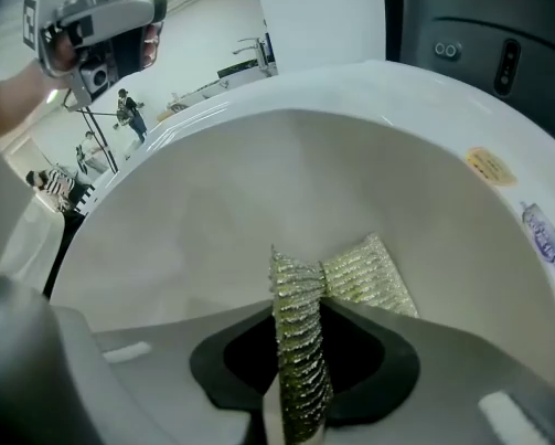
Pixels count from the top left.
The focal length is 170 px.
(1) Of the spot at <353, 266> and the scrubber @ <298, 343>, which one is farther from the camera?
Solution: the spot at <353, 266>
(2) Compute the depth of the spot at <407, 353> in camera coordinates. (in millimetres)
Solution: 41 millimetres
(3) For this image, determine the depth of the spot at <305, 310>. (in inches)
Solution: 3.6 inches
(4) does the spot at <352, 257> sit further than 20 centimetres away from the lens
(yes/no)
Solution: no
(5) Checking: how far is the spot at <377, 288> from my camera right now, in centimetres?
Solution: 9.7 centimetres
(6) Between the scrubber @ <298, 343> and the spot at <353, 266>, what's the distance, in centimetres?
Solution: 6.1 centimetres
